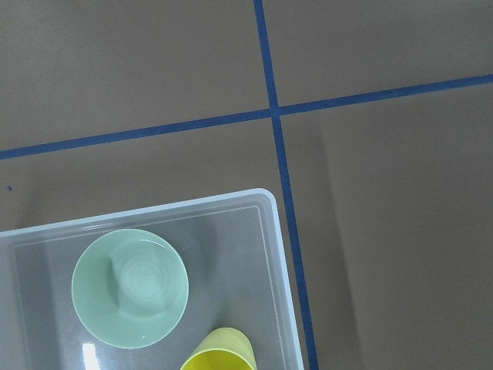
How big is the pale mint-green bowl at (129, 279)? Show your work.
True size ≈ 12.3 cm
Edge pixels: (130, 229), (130, 348)
Apparent size = 348 - 229 = 119 px
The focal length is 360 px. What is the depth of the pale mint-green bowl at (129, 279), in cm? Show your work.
Depth = focal length * true size / apparent size = 360 * 12.3 / 119 = 37.2 cm
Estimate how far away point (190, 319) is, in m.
0.40
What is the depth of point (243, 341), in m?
0.37
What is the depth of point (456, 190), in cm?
39.7
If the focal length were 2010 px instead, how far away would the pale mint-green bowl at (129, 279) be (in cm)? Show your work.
Depth = focal length * true size / apparent size = 2010 * 12.3 / 119 = 207.8 cm
